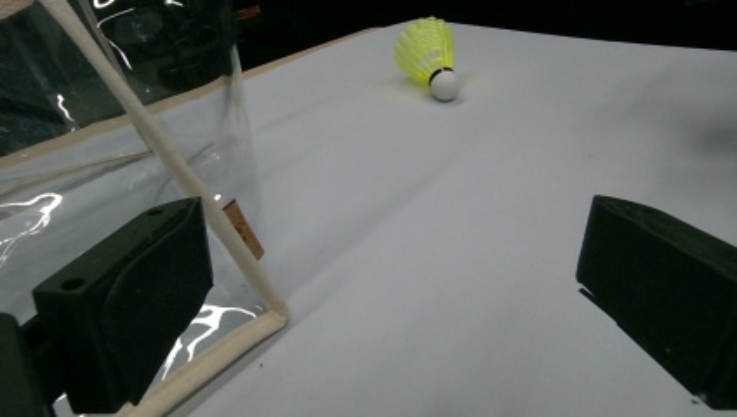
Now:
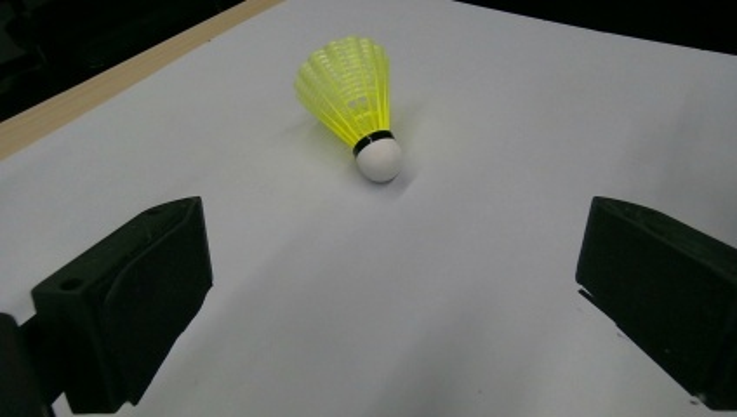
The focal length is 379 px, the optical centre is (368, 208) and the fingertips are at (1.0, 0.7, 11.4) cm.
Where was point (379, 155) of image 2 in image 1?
[445, 79]
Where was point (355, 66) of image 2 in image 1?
[433, 32]
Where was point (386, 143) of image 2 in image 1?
[449, 74]
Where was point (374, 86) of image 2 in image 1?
[444, 43]
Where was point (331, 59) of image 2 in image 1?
[419, 28]
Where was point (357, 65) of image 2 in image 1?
[434, 31]
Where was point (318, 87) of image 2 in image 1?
[410, 46]
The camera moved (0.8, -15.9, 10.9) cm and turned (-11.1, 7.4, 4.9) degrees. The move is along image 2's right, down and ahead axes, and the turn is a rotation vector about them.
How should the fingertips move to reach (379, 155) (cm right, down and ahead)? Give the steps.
Same point in image 1: (445, 79)
Lens distortion: small
Without the rotation = (445, 79) rotated by (11.1, -7.4, -4.9) degrees = (384, -12)
Disparity in y = -12 - 155 = -167 px
Pixels from centre = -12 - 208 = -220 px
Depth = (focal length * move down - pixels from centre * move ahead) / disparity = (379 * (-15.9) - (-220) * 10.9) / (-167) = (-6026.1 - (-2398)) / (-167) = -3628.1 / (-167) = 21.7 cm
Right of the camera = (x - centre x) * depth / focal length = (379 - 368) * 21.7 / 379 = 0.6 cm
Down from the camera = (y - centre y) * depth / focal length = (155 - 208) * 21.7 / 379 = -3.0 cm
From the fingertips = (right, down, depth) - fingertips = (0.6, -3.0, 21.7) - (1.0, 0.7, 11.4) = (-0.4, -3.7, 10.3) cm
Between the fingers? no
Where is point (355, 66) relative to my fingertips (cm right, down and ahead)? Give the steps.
Same point in image 1: (433, 32)
Lens distortion: small
Without the rotation = (433, 32) rotated by (11.1, -7.4, -4.9) degrees = (368, -68)
Disparity in y = -68 - 66 = -134 px
Pixels from centre = -68 - 208 = -276 px
Depth = (focal length * move down - pixels from centre * move ahead) / disparity = (379 * (-15.9) - (-276) * 10.9) / (-134) = (-6026.1 - (-3008.4)) / (-134) = -3017.7 / (-134) = 22.5 cm
Right of the camera = (x - centre x) * depth / focal length = (355 - 368) * 22.5 / 379 = -0.8 cm
Down from the camera = (y - centre y) * depth / focal length = (66 - 208) * 22.5 / 379 = -8.4 cm
From the fingertips = (right, down, depth) - fingertips = (-0.8, -8.4, 22.5) - (1.0, 0.7, 11.4) = (-1.8, -9.1, 11.1) cm
Between the fingers? no
